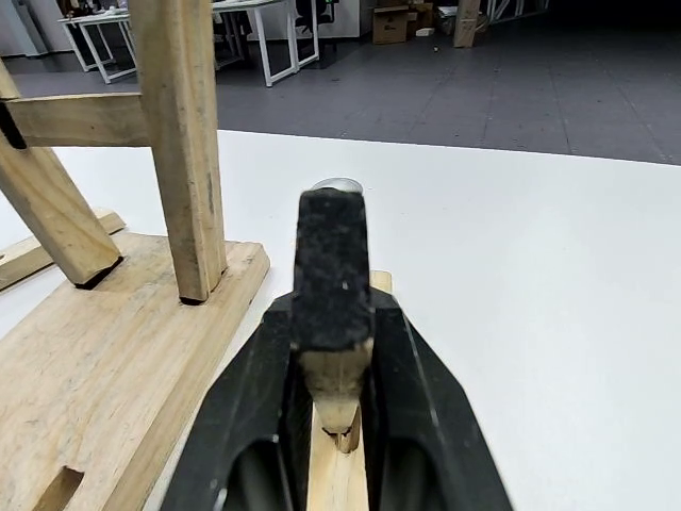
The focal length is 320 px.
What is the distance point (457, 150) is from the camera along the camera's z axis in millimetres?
370

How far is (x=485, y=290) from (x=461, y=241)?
0.179ft

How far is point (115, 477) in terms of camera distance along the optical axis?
13.7 cm

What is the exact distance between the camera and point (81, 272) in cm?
22.3

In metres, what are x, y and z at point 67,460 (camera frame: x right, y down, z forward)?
(-0.120, 0.082, 0.143)

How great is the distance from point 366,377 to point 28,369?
0.214 meters

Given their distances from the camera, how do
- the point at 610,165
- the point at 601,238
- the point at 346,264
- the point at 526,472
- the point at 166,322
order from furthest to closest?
the point at 610,165, the point at 601,238, the point at 166,322, the point at 526,472, the point at 346,264

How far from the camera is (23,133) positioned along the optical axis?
6.98 inches

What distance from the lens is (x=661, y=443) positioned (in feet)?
0.490

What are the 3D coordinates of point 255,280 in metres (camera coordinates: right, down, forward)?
(-0.060, 0.003, 0.240)

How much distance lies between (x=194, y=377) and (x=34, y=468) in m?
0.075

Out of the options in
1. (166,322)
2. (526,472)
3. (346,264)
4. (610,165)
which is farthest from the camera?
(610,165)

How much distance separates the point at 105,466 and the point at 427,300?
194 millimetres

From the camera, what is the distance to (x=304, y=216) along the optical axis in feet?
0.221

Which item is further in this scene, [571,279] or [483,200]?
[483,200]

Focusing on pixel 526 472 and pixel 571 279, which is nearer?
pixel 526 472

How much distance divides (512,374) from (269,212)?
244 millimetres

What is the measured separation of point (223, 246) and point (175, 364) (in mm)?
79

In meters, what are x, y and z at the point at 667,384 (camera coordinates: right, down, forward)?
(0.175, 0.058, 0.168)

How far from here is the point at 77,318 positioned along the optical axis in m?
0.205

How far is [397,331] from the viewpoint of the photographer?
0.076 metres

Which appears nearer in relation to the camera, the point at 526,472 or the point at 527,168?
the point at 526,472

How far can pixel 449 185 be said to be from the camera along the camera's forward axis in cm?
32.1
